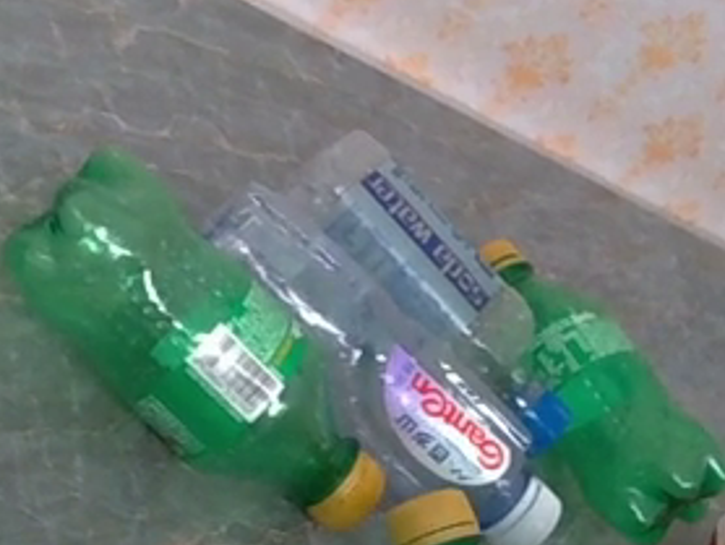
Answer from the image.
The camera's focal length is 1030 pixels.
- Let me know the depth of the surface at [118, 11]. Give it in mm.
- 499 mm, roughly.
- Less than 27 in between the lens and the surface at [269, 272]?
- Yep
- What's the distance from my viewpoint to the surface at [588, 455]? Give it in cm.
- Estimated at 47.9 cm.
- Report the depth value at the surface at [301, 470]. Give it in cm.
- Close to 37.2 cm.
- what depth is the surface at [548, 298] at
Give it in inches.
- The surface at [548, 298] sits about 20.2 in away.
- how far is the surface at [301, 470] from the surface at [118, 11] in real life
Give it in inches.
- About 10.2 in.
